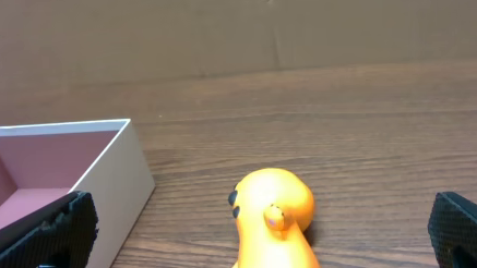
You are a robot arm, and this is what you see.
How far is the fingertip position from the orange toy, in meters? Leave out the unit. 0.190
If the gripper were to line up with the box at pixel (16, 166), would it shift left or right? left
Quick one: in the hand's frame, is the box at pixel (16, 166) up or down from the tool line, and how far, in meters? down 0.185
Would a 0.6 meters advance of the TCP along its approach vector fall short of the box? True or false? false
